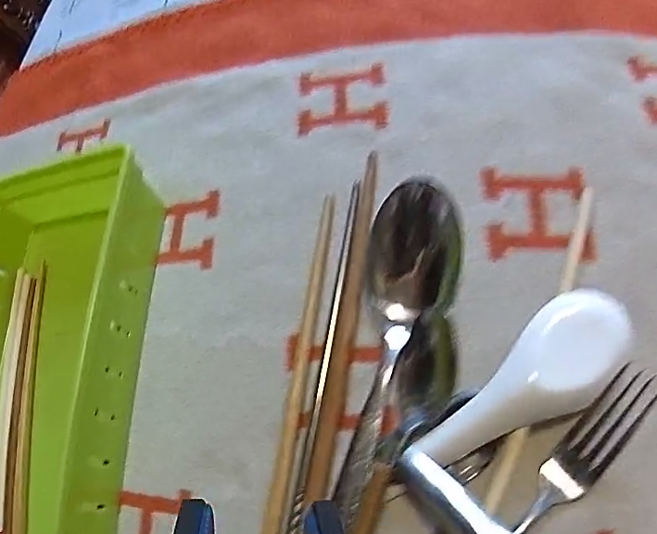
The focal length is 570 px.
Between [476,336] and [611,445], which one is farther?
[476,336]

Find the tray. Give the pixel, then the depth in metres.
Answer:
[126, 339], 0.251 metres

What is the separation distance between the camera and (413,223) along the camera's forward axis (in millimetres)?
221

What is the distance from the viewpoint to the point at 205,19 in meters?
0.352

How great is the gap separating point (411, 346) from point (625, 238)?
0.103 m

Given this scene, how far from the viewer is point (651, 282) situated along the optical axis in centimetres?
20.6

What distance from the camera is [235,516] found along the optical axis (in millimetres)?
217

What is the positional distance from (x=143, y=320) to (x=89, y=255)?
62mm

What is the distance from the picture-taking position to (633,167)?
0.227 meters

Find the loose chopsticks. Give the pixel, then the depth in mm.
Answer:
(302,395), 228 mm

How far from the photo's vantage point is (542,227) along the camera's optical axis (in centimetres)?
22.8

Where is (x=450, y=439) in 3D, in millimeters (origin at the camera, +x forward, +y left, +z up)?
(196, -45, -60)

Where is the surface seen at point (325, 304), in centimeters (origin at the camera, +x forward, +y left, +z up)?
(24.3, 0.1, -1.6)

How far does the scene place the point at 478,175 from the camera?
247mm

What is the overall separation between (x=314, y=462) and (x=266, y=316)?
2.72 inches

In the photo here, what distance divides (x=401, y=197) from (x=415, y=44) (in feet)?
0.371

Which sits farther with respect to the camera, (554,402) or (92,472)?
(92,472)

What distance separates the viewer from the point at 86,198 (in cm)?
29.6

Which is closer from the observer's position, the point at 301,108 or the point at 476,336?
the point at 476,336
